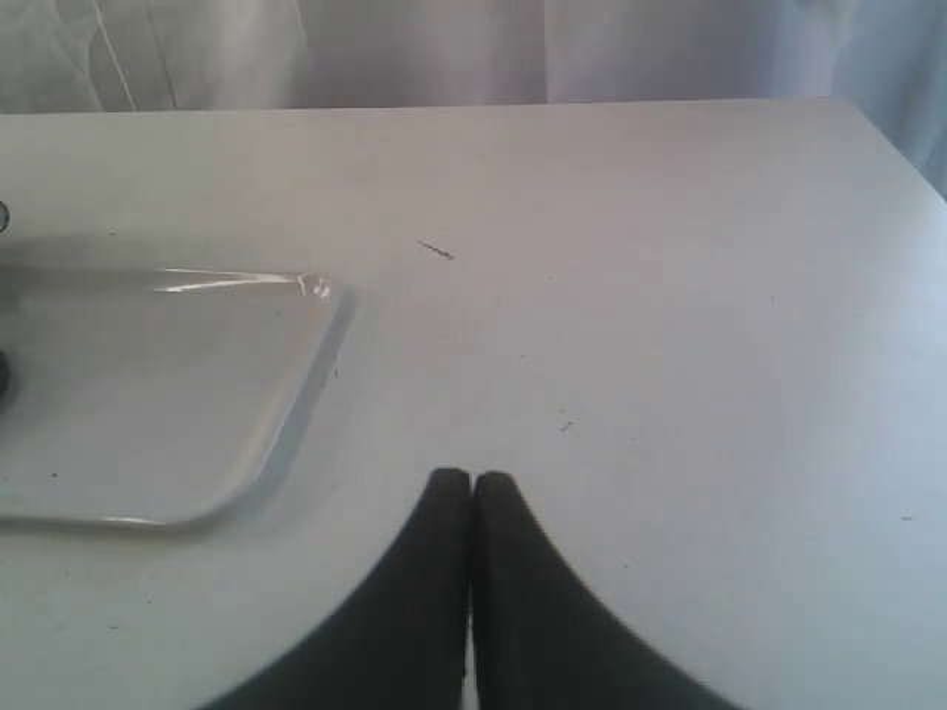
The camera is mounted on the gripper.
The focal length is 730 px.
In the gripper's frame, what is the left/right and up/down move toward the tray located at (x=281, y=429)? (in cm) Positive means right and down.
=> [-9.1, 10.4]
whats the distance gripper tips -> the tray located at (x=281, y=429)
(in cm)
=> 25.8
